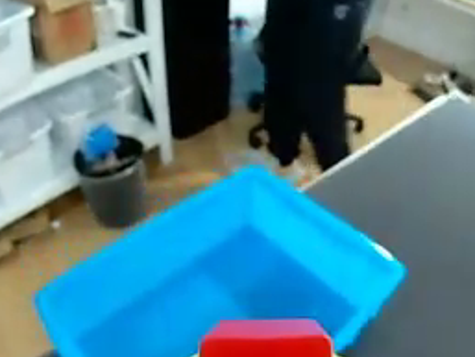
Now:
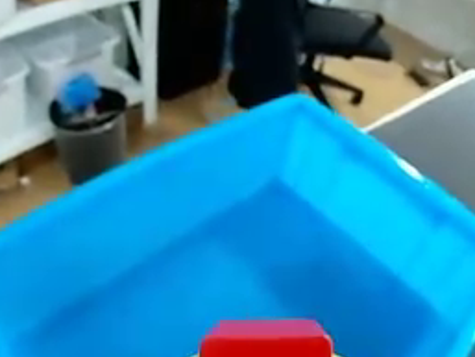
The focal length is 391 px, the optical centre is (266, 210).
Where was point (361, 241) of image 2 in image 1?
[309, 264]
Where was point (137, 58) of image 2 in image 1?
[150, 104]
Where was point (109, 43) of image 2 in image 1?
[123, 93]
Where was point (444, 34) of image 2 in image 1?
[443, 47]
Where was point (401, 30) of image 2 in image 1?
[403, 47]
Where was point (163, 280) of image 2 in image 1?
[169, 299]
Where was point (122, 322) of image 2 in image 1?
[143, 327]
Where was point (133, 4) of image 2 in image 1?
[142, 56]
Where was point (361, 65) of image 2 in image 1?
[364, 91]
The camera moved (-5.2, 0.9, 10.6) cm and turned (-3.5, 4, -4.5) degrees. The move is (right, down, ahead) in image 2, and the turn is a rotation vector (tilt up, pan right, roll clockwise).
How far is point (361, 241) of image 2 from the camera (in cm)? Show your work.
In image 1: (309, 264)
Lens distortion: small
Without the rotation = (309, 264) rotated by (3.5, -4, 4.5) degrees = (278, 242)
Shift in x = 278 - 361 = -83 px
Pixels from centre = 278 - 266 = 12 px
Depth = (focal length * move right - pixels from centre * move ahead) / shift = (391 * (-5.2) - 12 * 10.6) / (-83) = (-2033.2 - 127.2) / (-83) = -2160.4 / (-83) = 26.0 cm
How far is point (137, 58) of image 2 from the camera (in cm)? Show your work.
In image 1: (150, 104)
Lens distortion: too large to triangulate
Estimated depth ≈ 132.4 cm
